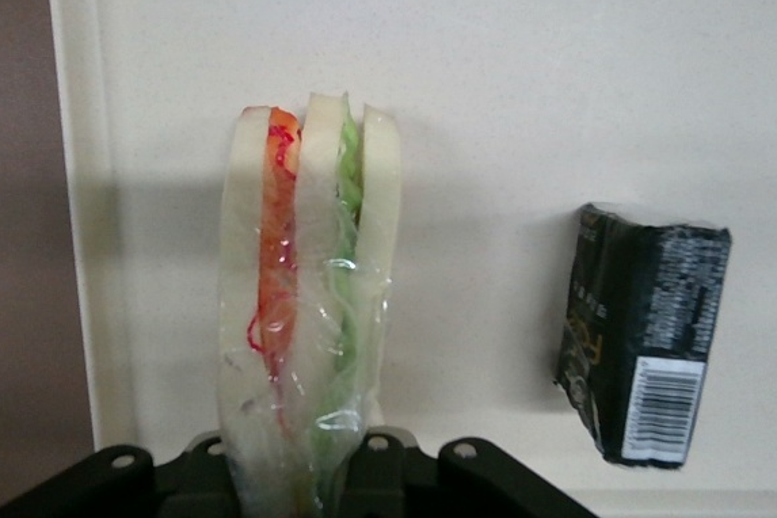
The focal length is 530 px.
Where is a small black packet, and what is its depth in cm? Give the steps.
Pixel: (642, 334)
Edge pixels: (612, 462), (656, 225)
Apparent span = √((656 - 612)² + (462 - 225)²) = 241 px
True span ≈ 7.2 cm
Depth = focal length × true span / apparent span = 530 × 7.2 / 241 = 15.8 cm
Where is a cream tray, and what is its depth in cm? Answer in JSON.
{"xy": [553, 63], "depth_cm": 19.0}
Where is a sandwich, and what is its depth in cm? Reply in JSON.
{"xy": [303, 293], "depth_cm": 13.1}
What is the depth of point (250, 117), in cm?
16.7
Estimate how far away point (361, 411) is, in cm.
12.1
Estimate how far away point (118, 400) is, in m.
0.212
